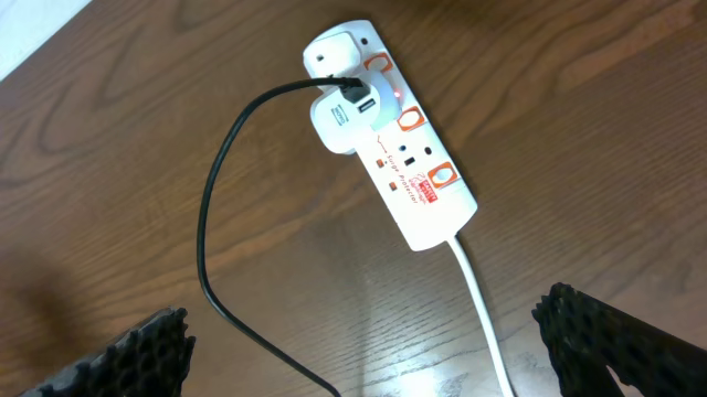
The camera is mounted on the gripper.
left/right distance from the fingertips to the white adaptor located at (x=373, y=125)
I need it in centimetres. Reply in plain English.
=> The arm's lateral step to align the jaws with the white adaptor located at (x=373, y=125) is 1.7 cm right.
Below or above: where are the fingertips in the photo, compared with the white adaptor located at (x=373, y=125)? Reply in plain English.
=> In the photo, the fingertips are below the white adaptor located at (x=373, y=125).
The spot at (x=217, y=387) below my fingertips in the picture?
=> Yes.
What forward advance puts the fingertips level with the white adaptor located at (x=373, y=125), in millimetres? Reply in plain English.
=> The forward offset of the white adaptor located at (x=373, y=125) from the gripper's fingertips along the gripper's axis is 200 mm.
